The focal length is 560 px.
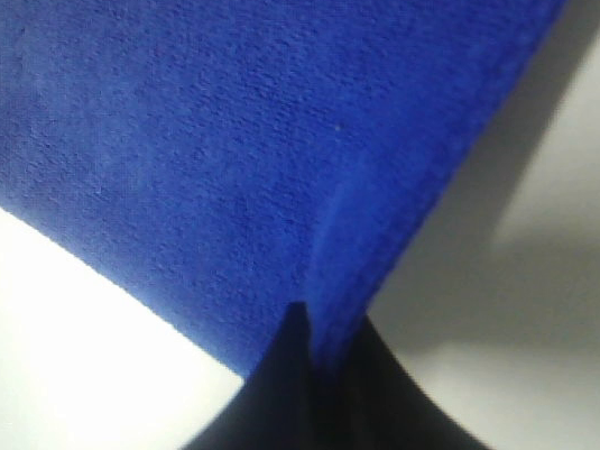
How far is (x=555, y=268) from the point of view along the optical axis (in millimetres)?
99

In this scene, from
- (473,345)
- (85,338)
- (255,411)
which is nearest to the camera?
(255,411)

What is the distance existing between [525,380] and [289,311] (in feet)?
0.16

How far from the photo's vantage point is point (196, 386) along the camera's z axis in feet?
0.56

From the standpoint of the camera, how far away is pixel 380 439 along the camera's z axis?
71 mm

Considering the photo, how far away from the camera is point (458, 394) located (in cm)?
11.9

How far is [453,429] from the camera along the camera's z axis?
0.241ft

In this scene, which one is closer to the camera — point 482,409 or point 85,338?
point 482,409

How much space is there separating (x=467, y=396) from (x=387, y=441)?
54mm

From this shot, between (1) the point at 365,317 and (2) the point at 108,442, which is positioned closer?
(1) the point at 365,317

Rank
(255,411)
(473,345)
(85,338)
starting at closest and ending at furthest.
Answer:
(255,411) < (473,345) < (85,338)

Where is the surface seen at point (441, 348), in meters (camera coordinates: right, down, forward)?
(0.029, 0.025, 0.117)

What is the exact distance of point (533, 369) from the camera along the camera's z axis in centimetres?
10.9

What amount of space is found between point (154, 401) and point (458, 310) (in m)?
0.11

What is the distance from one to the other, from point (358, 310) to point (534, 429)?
4.3 cm

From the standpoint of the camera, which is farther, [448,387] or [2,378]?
[2,378]

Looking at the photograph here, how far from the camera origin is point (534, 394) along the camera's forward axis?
111mm

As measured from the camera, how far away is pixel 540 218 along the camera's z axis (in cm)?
9.6

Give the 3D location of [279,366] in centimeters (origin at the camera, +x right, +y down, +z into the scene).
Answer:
(-0.3, 2.2, 9.0)

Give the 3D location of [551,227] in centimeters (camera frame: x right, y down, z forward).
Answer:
(4.3, 0.0, 9.6)

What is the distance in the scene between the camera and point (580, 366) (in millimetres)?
104

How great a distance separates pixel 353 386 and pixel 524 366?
0.04 meters

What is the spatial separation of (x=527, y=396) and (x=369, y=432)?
5.3 centimetres
